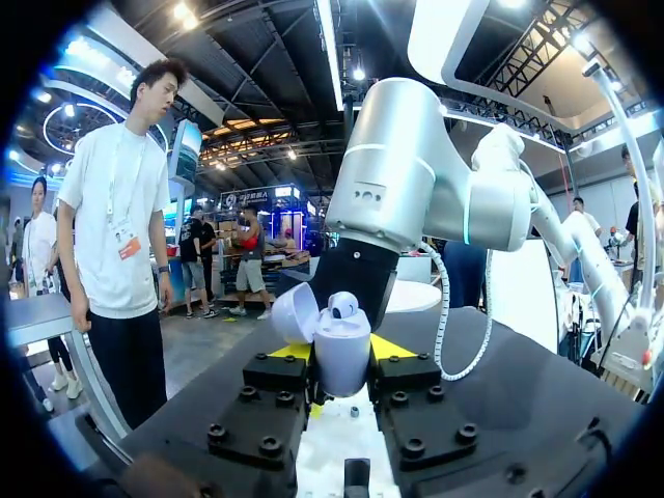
**Between the earbud case seen at [342, 348] and the seated earbud seen at [342, 303], what's the distance (millimetres)?**
21 mm

**what is distance of the seated earbud seen at [342, 303] to the camera
Give it in millimetres.**
99 mm

**Any idea how far the spot at [372, 153] is from the spot at [361, 439] (millimetres)?**
286 mm

**Tell me the distance from the viewpoint to the earbud case seen at [342, 348]. Give it in millimetres.**
86 mm

**How far off is the spot at [361, 439] from whoever took this picture (millimetres)?**
170 mm

**How far off is the spot at [406, 268] from whoever took this picture (millimetres)?**
1432 mm

**What depth does the camera see the spot at [320, 284] at (millimetres)?**
193 mm

**Find the depth of the spot at [397, 86]. Give it in millimetres.**
175 mm

